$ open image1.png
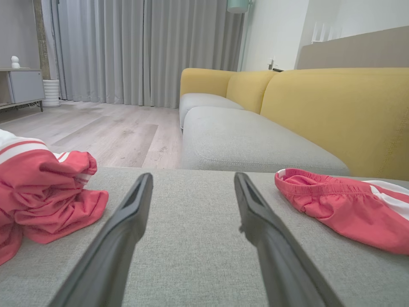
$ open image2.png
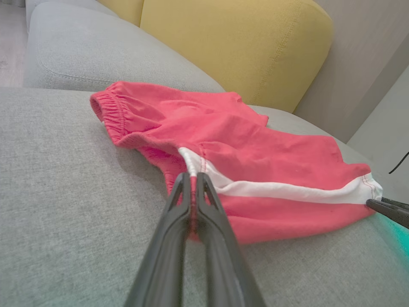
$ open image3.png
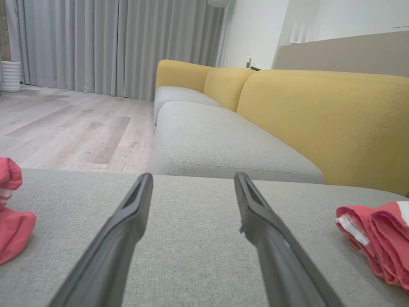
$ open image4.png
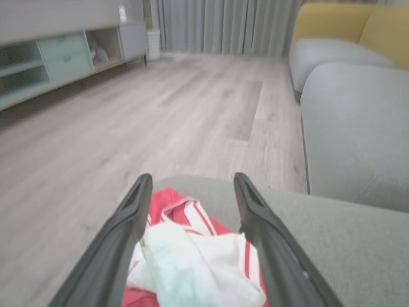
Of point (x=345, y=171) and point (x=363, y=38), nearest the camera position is point (x=345, y=171).
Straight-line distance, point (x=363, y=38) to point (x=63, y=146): 2.7m.
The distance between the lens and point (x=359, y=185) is 0.5m.
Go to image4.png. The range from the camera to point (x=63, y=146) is 1.1m.
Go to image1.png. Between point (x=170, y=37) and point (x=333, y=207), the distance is 3.7m.
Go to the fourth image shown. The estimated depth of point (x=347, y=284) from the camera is 0.2m.
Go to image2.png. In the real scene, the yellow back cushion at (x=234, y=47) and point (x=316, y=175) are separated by 0.7m, point to point.
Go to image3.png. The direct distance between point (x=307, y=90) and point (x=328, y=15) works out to 1.1m.
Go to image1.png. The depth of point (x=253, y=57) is 2.9m.
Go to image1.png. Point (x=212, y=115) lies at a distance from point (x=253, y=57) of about 2.1m.
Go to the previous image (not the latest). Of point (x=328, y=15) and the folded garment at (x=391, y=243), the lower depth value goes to the folded garment at (x=391, y=243).
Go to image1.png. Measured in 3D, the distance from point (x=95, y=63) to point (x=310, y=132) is 3.5m.
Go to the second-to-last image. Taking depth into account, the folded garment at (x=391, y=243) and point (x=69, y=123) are 2.0m apart.
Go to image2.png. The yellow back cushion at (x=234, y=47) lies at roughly 0.8m from the camera.
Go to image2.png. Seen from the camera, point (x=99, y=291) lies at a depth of 0.1m.
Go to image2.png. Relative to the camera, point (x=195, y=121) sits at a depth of 0.2m.
